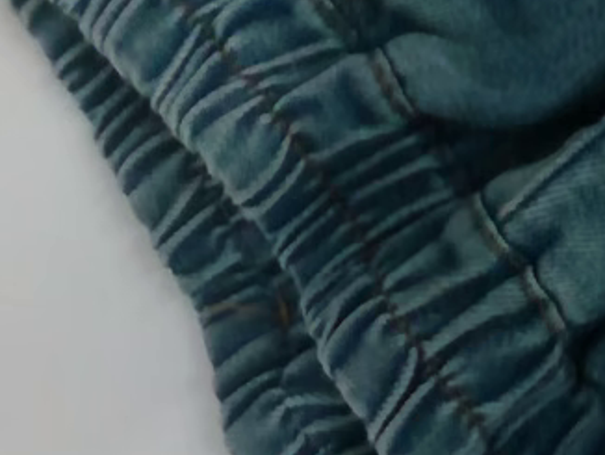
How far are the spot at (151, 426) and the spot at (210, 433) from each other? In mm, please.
12 mm.

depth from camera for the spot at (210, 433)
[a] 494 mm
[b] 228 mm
b

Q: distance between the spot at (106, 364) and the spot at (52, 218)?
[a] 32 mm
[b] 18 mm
a

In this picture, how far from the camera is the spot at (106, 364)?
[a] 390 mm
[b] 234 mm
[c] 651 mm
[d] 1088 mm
b

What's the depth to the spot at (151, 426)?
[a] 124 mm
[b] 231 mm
b

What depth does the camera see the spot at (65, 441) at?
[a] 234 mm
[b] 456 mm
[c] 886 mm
a

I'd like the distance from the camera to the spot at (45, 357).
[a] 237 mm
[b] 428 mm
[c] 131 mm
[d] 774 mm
a

